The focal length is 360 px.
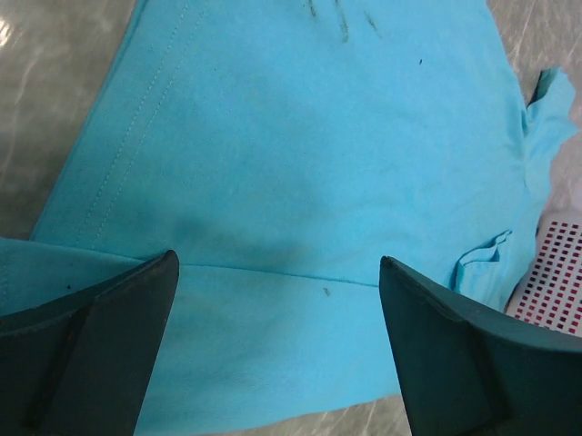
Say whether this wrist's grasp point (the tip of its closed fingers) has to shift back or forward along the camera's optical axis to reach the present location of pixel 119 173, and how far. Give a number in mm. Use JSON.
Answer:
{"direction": "back", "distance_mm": 20}

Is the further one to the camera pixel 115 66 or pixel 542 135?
pixel 542 135

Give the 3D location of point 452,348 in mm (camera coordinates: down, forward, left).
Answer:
(29, 81, -37)

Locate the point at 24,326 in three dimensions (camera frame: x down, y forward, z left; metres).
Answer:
(0.022, 0.072, 0.054)

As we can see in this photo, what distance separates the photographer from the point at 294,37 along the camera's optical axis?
0.164m

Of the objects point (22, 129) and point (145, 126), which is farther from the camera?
point (145, 126)

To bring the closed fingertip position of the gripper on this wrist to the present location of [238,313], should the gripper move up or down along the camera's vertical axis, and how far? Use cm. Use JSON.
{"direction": "down", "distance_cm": 3.1}

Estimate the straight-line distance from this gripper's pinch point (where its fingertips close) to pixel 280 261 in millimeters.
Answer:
47

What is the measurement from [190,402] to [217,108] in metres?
0.142

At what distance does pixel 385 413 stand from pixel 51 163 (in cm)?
36.3

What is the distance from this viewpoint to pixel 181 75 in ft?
0.439

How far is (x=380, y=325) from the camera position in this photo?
28.3 cm

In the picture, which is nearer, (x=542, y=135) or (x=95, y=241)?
(x=95, y=241)

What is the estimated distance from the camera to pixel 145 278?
12.0 centimetres

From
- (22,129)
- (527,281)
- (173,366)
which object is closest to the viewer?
(22,129)

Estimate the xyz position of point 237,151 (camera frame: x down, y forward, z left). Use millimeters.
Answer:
(-31, 159, 23)

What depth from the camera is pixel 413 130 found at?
24.7 centimetres

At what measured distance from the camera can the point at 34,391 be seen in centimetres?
6.9

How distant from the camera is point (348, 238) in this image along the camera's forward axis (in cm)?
22.8

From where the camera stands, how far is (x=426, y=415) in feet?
0.314

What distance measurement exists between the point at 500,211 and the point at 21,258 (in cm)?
44.2

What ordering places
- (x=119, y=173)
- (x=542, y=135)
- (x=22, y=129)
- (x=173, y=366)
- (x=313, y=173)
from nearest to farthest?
(x=22, y=129) < (x=119, y=173) < (x=173, y=366) < (x=313, y=173) < (x=542, y=135)

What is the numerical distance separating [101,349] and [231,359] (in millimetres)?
102

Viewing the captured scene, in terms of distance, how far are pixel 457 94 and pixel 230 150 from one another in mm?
209

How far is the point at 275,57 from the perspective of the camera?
159 millimetres

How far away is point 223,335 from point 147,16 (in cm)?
14.2

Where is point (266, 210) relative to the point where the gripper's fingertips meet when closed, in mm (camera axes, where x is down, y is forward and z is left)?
(-23, 29, 5)
